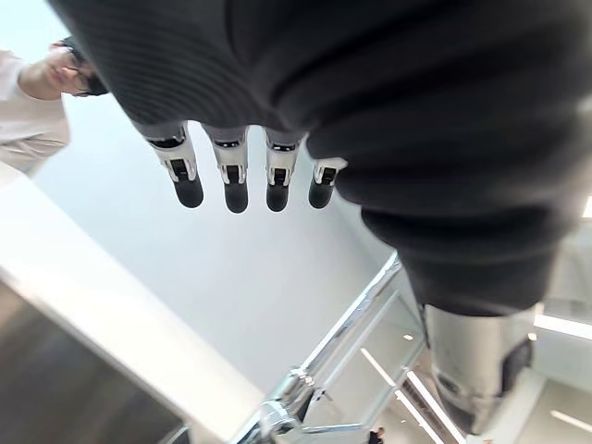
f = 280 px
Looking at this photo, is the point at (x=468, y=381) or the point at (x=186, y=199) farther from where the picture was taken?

point at (x=186, y=199)

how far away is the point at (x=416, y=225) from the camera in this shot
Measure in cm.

7.4

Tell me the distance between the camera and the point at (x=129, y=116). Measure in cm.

8.9

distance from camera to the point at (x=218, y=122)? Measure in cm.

9.3

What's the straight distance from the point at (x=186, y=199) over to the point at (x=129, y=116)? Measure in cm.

8.6

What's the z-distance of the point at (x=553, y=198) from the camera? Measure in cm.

5.9

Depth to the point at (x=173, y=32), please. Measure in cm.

5.7

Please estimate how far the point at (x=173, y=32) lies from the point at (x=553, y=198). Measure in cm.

8.6

